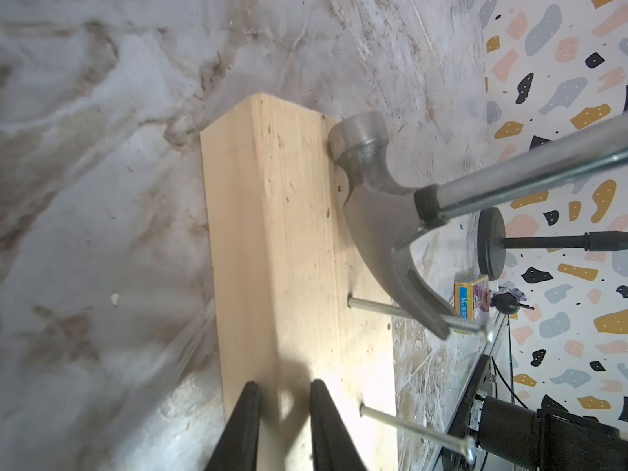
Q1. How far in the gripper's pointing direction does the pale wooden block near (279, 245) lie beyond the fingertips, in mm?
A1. Looks like 17 mm.

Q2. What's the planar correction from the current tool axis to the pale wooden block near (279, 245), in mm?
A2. You'd move 2 mm left and 48 mm up.

